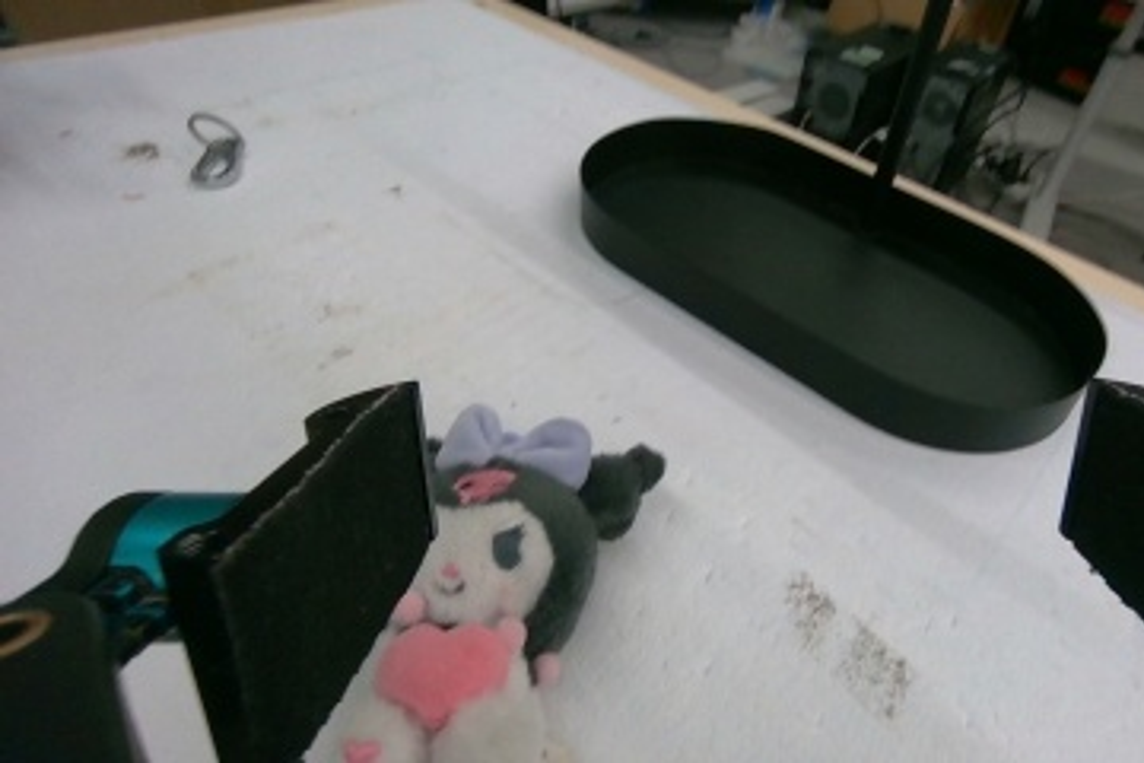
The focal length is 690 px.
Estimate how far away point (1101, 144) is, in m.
2.24
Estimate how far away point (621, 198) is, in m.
0.42
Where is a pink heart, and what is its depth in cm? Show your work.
Position in the image: (443, 666)
Endpoints: (420, 628), (471, 700)
Apparent size = √((471 - 420)² + (700 - 628)²) = 88 px
Physical size ≈ 2.2 cm
Depth = focal length × physical size / apparent size = 690 × 2.2 / 88 = 17.3 cm
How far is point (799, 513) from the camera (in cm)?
26.6
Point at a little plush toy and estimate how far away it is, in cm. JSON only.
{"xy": [535, 500], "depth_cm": 19.7}
